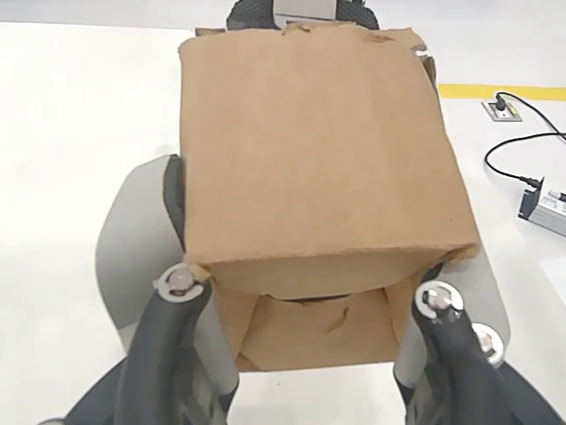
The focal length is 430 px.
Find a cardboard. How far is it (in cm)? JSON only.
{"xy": [325, 185], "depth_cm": 10.0}
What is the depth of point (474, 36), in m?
2.040
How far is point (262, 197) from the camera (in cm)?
9.8
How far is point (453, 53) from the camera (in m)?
1.904
